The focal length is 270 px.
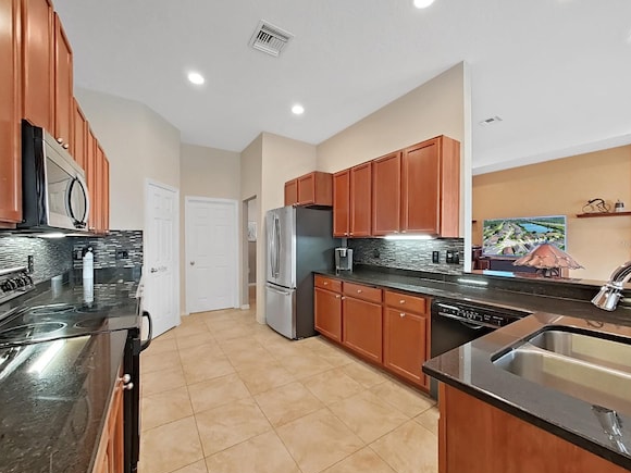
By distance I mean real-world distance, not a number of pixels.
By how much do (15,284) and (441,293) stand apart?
9.83ft

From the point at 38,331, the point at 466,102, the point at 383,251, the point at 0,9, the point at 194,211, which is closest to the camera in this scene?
the point at 0,9

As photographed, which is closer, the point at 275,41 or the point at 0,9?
the point at 0,9

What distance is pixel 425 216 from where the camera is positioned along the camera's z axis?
2.54 m

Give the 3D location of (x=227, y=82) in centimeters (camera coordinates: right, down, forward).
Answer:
(-95, -165, 292)

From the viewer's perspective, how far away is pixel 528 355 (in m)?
1.05

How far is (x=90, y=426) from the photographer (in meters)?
0.59

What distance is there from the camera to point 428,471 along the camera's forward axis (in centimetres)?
152

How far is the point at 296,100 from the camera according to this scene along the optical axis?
329cm

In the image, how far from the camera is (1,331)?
47.0 inches

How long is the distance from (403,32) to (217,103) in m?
2.25

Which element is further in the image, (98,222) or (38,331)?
(98,222)

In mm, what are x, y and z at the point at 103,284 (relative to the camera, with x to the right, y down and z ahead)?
(-2008, 457, 2501)

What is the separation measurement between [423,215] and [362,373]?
5.42 ft

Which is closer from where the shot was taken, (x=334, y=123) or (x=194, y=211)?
(x=334, y=123)

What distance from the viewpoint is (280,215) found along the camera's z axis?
144 inches

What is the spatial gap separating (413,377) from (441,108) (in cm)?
256

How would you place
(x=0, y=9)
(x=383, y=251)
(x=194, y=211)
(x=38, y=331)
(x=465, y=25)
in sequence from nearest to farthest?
(x=0, y=9), (x=38, y=331), (x=465, y=25), (x=383, y=251), (x=194, y=211)

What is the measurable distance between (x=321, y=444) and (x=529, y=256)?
2400 millimetres

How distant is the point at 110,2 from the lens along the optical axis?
1.94 m

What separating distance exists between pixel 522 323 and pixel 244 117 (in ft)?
12.3

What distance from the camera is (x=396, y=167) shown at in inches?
111

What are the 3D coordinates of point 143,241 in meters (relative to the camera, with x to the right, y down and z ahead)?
(-2.21, 0.08, 3.40)
